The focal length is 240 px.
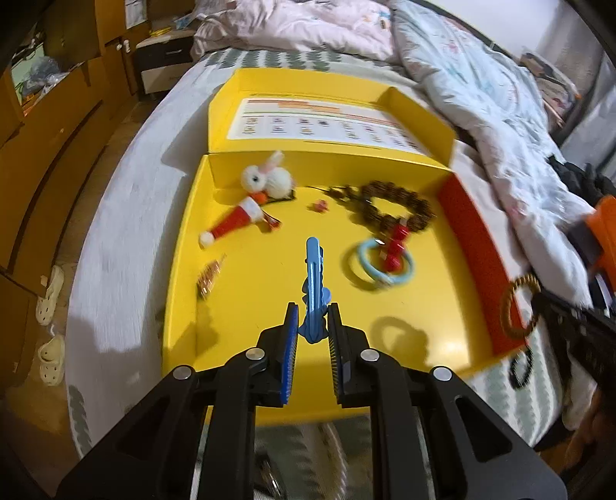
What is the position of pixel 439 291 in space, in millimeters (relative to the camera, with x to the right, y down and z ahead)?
(146, 46, 236)

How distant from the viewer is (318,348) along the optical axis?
19.5 centimetres

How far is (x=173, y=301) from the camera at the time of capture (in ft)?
0.49

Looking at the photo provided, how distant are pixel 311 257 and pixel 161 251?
0.571 ft

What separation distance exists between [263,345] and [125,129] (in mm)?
1470

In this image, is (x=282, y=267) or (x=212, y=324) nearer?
(x=212, y=324)

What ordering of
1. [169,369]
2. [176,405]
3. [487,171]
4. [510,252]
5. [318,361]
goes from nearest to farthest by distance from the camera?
[176,405] → [169,369] → [318,361] → [510,252] → [487,171]

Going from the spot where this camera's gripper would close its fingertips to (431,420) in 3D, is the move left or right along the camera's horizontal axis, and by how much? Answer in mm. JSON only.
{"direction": "right", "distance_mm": 38}

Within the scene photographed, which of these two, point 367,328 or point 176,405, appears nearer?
point 176,405

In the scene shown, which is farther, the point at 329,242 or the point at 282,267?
the point at 329,242

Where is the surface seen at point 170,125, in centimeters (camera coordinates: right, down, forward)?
(-24.1, -21.6, 31.9)

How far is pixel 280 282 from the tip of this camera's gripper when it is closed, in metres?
0.10

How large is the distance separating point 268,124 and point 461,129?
1.624ft

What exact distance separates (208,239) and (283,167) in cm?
12.0

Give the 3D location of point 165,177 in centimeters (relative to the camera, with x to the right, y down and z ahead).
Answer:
(-18.9, -9.5, 26.0)

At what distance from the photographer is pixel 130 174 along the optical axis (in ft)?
0.88

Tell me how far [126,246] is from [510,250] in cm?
57.5

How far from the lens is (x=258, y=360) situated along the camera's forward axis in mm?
74

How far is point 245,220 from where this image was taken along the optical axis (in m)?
0.23

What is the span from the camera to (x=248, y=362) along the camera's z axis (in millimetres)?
73

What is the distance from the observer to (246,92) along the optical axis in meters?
0.38

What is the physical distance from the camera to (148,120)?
13.85 inches

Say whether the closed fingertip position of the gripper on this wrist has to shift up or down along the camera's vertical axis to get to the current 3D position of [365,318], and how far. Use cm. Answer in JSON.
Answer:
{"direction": "down", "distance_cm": 2.9}

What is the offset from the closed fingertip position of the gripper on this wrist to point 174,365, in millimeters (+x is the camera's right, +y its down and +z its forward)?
(-95, 46, 3)

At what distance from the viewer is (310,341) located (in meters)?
0.12

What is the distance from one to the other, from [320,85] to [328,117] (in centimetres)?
14.6

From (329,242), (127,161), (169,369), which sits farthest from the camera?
(127,161)
